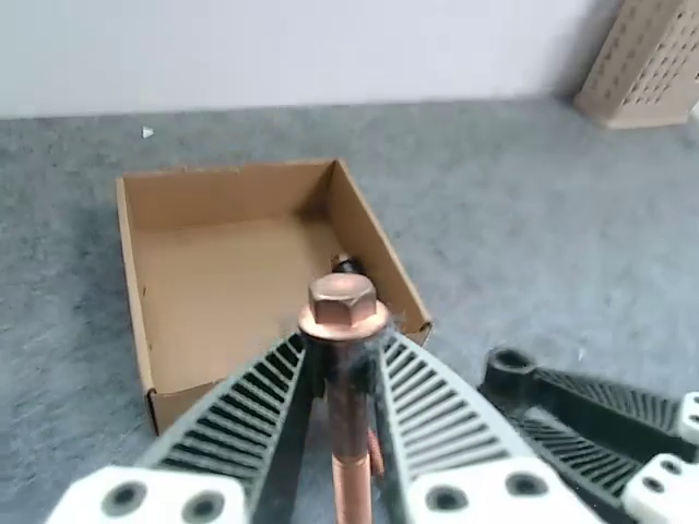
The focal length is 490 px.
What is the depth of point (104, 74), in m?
0.406
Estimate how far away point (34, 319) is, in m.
0.291
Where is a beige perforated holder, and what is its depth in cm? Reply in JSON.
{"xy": [641, 84], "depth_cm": 54.3}
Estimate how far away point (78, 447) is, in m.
0.249
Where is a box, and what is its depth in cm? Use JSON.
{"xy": [226, 246], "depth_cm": 35.1}
